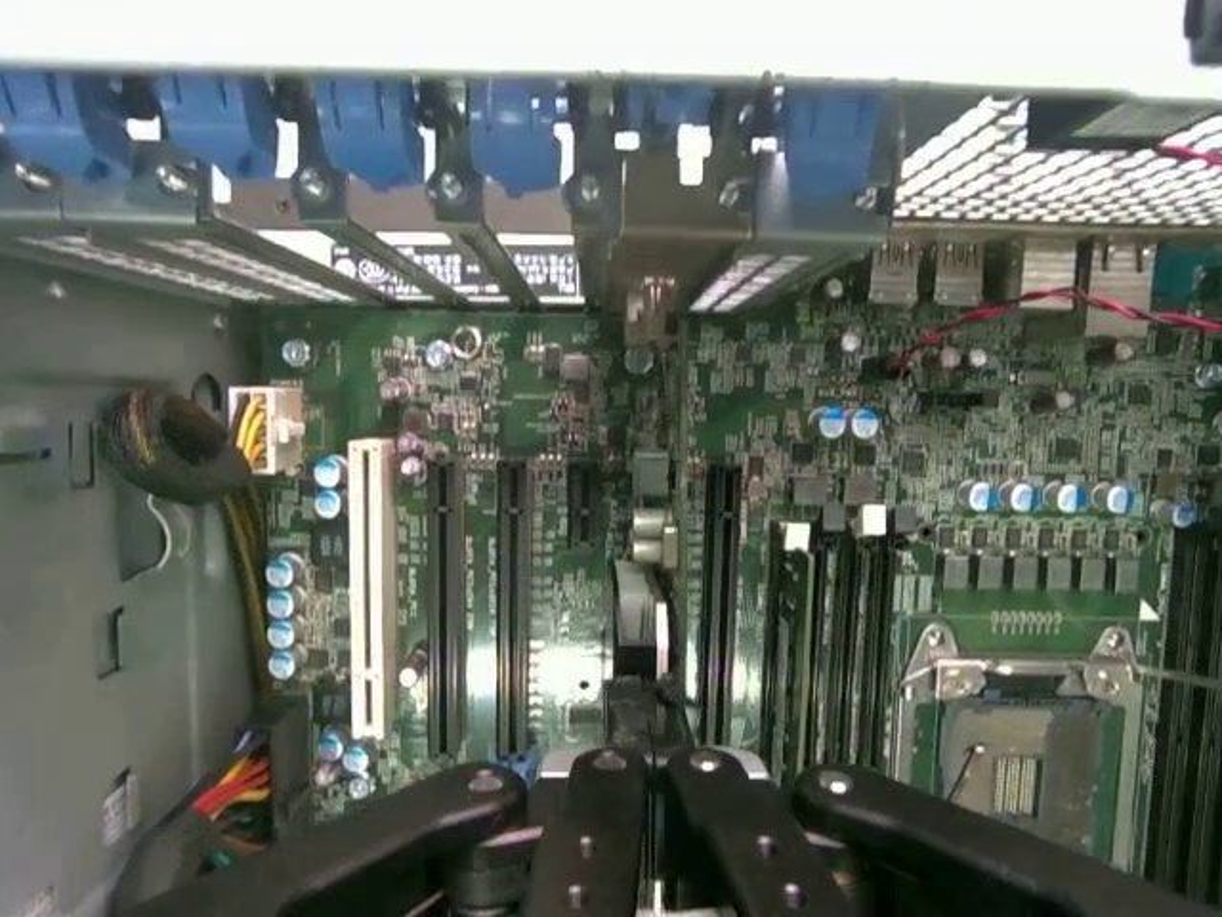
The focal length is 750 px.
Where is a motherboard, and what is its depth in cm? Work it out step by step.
Pixel: (909, 545)
Endpoints: (273, 555), (1180, 555)
Apparent size = 1180 - 273 = 907 px
True size ≈ 27.4 cm
Depth = focal length · true size / apparent size = 750 · 27.4 / 907 = 22.7 cm
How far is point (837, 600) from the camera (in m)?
0.225
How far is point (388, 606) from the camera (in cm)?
22.0
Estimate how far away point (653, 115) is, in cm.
10.5
